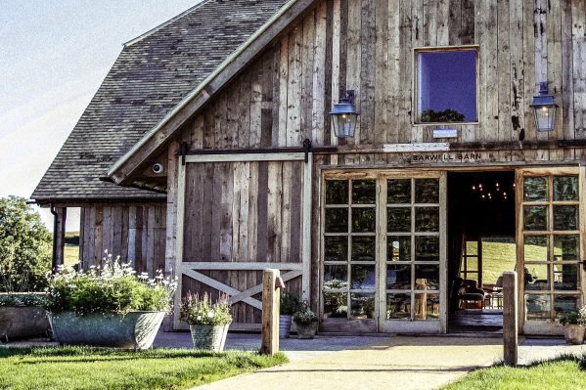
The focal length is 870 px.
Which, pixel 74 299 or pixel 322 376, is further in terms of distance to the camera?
pixel 74 299

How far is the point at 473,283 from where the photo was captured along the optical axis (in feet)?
68.9

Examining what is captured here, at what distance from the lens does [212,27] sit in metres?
18.5

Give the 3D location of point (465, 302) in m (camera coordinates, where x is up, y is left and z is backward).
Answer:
(-2.59, -4.13, -20.72)

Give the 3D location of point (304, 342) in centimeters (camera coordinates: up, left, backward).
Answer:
(-186, -15, -1108)

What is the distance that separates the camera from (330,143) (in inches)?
483

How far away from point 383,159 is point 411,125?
0.62 metres

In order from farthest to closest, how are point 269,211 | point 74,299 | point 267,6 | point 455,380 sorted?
point 267,6, point 269,211, point 74,299, point 455,380

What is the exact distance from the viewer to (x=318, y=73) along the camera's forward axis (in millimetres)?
12473

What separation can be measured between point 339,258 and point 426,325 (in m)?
1.52

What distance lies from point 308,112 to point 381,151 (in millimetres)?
1218

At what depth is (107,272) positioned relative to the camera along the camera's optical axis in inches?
400

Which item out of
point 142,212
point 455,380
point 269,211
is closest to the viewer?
point 455,380

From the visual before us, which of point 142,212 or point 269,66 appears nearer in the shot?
point 269,66

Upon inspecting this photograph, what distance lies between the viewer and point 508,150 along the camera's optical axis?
11522 mm

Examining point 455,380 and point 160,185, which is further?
point 160,185

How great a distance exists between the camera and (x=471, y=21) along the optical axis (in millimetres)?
11898

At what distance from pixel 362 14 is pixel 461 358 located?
548 centimetres

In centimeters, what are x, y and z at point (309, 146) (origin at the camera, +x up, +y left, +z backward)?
(69, -24, -1228)

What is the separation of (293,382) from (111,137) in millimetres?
10268

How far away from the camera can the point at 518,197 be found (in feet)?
38.1

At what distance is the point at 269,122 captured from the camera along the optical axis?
41.4 ft

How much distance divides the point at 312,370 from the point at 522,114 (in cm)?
518
